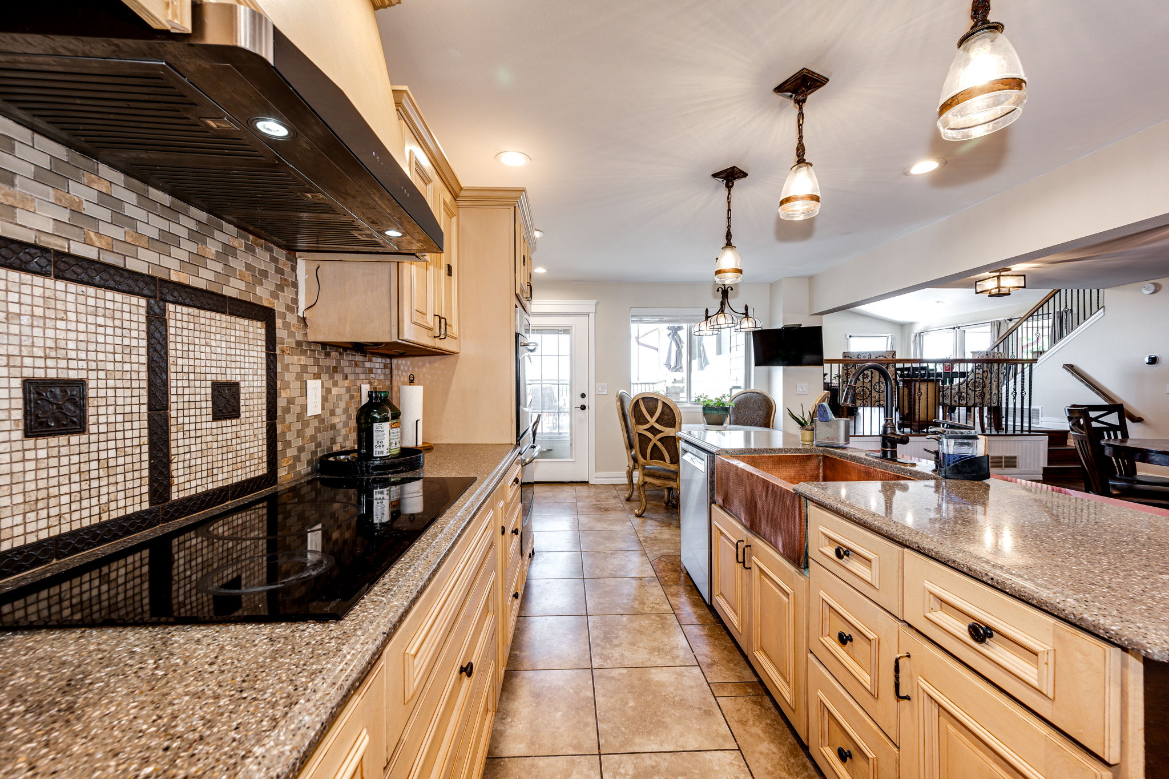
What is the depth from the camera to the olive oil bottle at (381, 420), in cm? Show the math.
Edge pixels: (376, 390), (378, 459)
Real size across the line of sight ≈ 25.5 cm
Size in the image = √((378 - 376)² + (459 - 390)²) = 69 px
Focal length ≈ 460 px
Distance from the camera = focal length × real size / size in the image = 460 × 25.5 / 69 = 170.0 cm
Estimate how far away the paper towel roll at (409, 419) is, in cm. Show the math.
Edge pixels: (410, 385), (410, 446)
Real size across the line of sight ≈ 28.9 cm
Size in the image = 446 - 385 = 61 px
Distance from the camera = focal length × real size / size in the image = 460 × 28.9 / 61 = 217.9 cm
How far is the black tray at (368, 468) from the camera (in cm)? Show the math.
Edge pixels: (318, 465), (424, 460)
Real size across the line of sight ≈ 37.2 cm
Size in the image = √((424 - 318)² + (465 - 460)²) = 106 px
Distance from the camera = focal length × real size / size in the image = 460 × 37.2 / 106 = 161.4 cm
